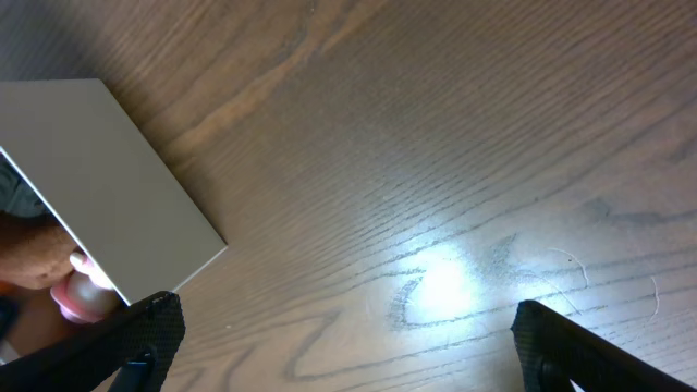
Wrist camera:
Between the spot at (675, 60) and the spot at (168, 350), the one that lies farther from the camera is the spot at (675, 60).
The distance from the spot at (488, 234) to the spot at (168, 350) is 8.8 inches.
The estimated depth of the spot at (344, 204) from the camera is 11.0 inches.
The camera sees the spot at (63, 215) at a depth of 8.8 inches.
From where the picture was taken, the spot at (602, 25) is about 7.8 inches away.
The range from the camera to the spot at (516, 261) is 10.1 inches.
